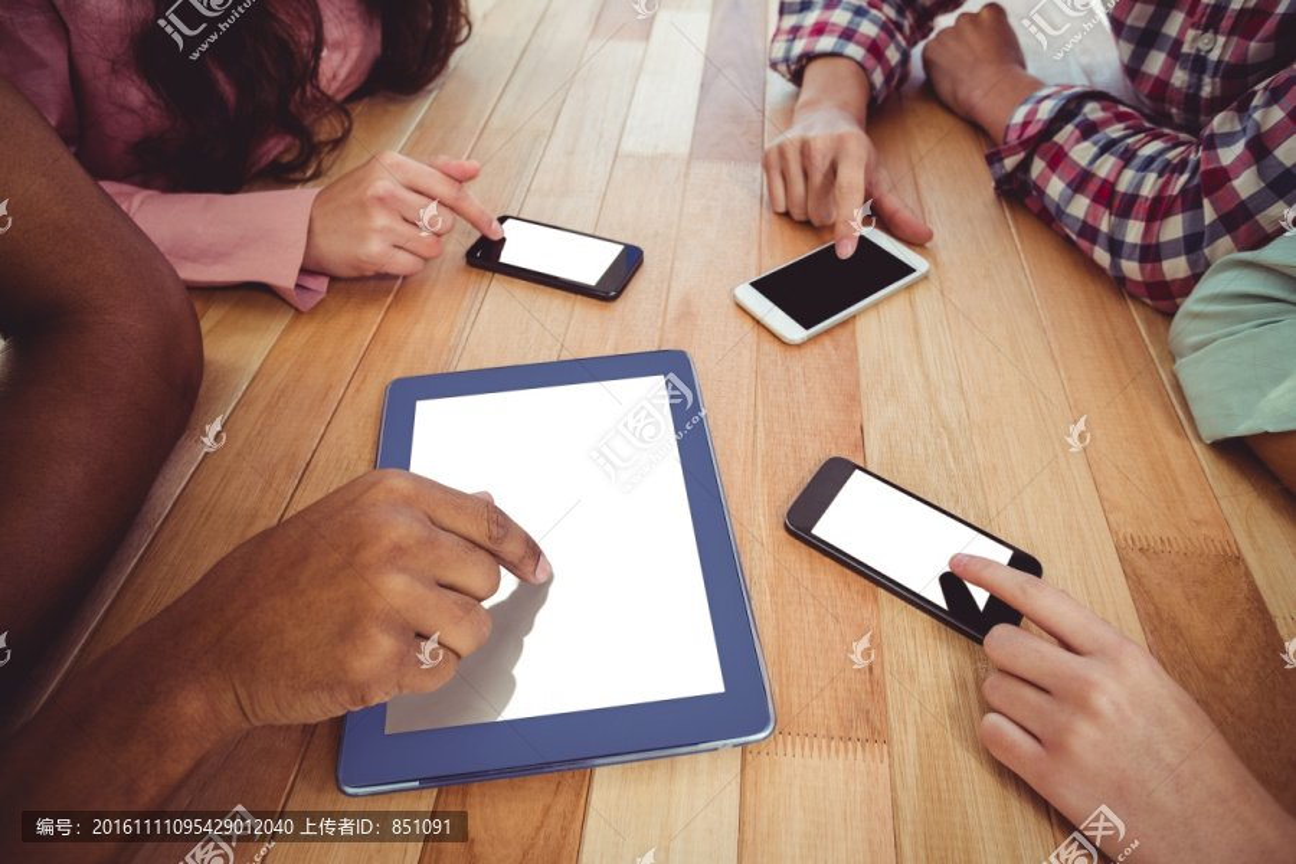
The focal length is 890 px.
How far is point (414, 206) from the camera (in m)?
0.594
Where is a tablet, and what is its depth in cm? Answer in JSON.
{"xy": [605, 589], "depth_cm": 44.0}
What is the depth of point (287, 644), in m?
0.384
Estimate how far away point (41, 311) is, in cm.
47.6
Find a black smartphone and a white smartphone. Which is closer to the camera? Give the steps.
Black smartphone: pixel (902, 543), depth ≈ 46.0 cm
White smartphone: pixel (828, 287), depth ≈ 58.4 cm
Compare the depths: 46.0 < 58.4
Closer: black smartphone
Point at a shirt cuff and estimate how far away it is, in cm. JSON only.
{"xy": [1028, 136], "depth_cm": 63.7}
